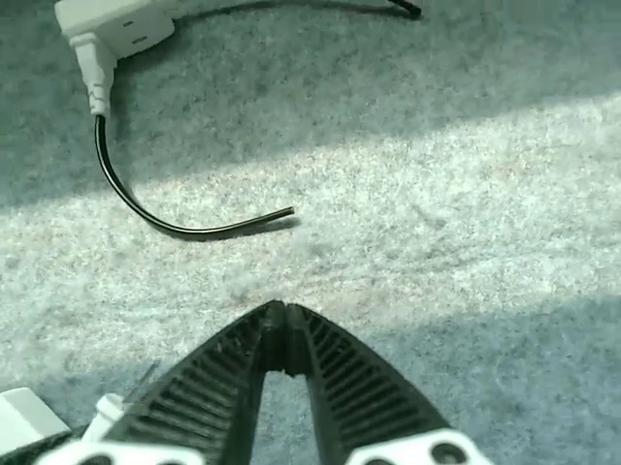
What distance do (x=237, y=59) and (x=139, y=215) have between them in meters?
0.099

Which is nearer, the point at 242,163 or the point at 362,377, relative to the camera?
the point at 362,377

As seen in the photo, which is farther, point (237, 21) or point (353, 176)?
point (237, 21)

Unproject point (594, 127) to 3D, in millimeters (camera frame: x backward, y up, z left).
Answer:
(-203, 49, -125)

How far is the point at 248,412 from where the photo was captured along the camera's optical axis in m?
0.093

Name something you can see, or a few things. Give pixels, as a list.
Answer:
- black cord (176, 232)

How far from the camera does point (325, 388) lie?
94 mm

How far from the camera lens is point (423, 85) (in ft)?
0.722

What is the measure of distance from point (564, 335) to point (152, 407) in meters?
0.162

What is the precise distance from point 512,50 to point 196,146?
16.7cm

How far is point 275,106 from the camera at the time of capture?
228mm

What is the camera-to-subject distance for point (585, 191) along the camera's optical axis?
19.5 centimetres

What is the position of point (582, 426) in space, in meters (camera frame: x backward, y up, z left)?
(-0.170, -0.076, -0.100)

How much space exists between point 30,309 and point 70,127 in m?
0.100

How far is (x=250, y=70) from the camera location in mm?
236

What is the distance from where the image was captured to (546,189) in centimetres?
19.8

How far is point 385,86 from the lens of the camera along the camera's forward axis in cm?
22.3

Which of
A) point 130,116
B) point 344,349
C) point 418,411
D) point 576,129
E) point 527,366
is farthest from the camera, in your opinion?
point 130,116
